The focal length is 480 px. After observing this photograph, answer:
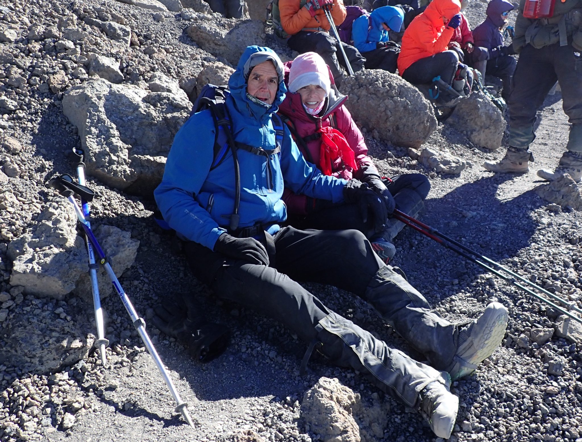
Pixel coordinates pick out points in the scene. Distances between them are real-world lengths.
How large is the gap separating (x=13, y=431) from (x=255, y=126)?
2.84 meters

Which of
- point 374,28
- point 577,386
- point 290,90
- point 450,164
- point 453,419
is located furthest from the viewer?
point 374,28

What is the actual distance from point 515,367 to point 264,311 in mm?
2007

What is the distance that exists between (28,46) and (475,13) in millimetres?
19823

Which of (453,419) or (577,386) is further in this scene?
(577,386)

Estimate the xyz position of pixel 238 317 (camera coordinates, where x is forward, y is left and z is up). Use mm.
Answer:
(4125, 453, -826)

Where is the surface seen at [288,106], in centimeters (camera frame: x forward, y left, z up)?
(505, 2, 120)

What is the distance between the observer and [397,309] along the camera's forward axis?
3.75 m

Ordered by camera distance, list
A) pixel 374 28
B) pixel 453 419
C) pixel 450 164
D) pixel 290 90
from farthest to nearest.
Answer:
pixel 374 28 → pixel 450 164 → pixel 290 90 → pixel 453 419

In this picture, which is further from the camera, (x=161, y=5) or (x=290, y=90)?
(x=161, y=5)

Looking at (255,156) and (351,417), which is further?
(255,156)

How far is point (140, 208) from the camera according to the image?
465 cm

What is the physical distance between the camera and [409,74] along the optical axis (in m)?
9.09

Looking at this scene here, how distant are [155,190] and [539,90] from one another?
5577 mm

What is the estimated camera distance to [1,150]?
4.23 meters

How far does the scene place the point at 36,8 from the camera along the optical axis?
5902 mm

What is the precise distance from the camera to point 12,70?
495 cm

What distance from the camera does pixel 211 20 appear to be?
27.6 ft

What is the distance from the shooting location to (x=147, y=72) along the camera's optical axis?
20.1ft

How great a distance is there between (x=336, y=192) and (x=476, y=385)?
87.4 inches

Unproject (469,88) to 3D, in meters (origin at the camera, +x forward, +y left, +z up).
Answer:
(9.22, -3.43, 2.54)

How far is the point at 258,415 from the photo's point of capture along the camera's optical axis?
124 inches

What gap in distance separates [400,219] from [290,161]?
53.7 inches
